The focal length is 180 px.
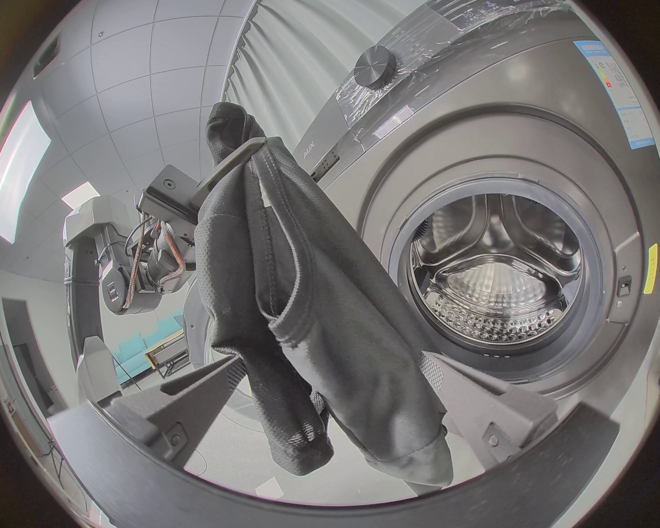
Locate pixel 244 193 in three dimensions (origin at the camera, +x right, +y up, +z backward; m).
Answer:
(-0.056, 0.045, -0.105)

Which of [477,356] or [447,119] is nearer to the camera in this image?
[447,119]

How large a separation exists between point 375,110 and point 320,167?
5.62 inches

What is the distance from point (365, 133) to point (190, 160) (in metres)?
3.45

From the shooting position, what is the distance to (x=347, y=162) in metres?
0.26

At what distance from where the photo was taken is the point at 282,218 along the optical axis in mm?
95

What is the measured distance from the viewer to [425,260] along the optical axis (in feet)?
1.77

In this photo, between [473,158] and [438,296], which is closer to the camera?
[473,158]

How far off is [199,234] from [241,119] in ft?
0.34

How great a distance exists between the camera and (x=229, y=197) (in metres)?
0.10

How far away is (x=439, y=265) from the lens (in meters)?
0.51

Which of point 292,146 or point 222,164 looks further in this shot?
point 292,146

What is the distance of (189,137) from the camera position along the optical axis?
1806 millimetres

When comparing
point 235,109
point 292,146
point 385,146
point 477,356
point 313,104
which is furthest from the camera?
point 292,146

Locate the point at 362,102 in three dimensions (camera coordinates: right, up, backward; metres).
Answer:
(0.043, 0.212, -0.185)

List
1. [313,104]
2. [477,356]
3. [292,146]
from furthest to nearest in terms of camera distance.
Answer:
[292,146] > [313,104] > [477,356]

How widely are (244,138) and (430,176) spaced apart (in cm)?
20.4

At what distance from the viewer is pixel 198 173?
264.7cm

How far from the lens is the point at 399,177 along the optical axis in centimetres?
21.8

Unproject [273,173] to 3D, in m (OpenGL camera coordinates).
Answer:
(-0.036, 0.057, -0.102)

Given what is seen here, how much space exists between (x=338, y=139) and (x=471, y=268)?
0.48 meters

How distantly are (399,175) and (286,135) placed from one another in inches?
46.28

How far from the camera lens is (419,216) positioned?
0.22m
